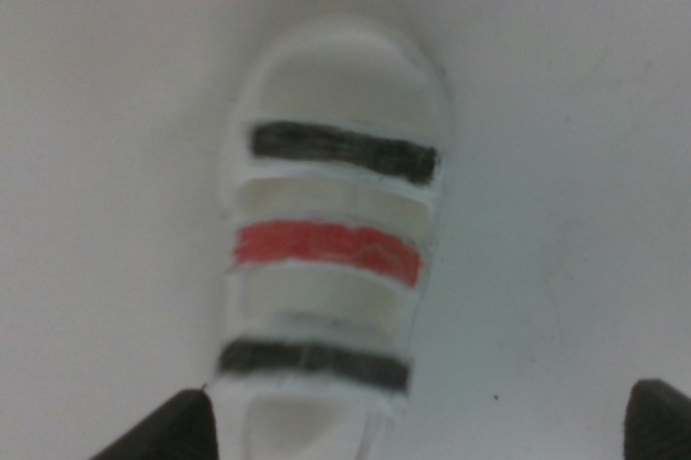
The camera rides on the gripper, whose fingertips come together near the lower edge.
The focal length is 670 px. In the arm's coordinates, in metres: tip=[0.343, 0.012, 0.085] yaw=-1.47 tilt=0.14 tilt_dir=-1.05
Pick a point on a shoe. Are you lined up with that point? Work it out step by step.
Shoe: at (331, 255)
Where the gripper would land: (392, 354)
Error right in the picture ≈ -0.013 m
Error up in the picture ≈ 0.023 m
Picture right, in the arm's axes = (cos(yaw), sin(yaw)) = (cos(-1.47), sin(-1.47)) = (0.101, -0.995)
Picture up, in the arm's axes = (-sin(yaw), cos(yaw)) = (0.995, 0.101)
Move = error right * picture right + error up * picture up = -0.013 * (0.101, -0.995) + 0.023 * (0.995, 0.101) = (0.022, 0.015) m
Goal = tip + move = (0.343, 0.012) + (0.022, 0.015) = (0.365, 0.027) m
Length of the move = sqrt(0.022^2 + 0.015^2) = 0.027 m
Lined up (within 0.02 m)? 0.027 >= 0.02, so no
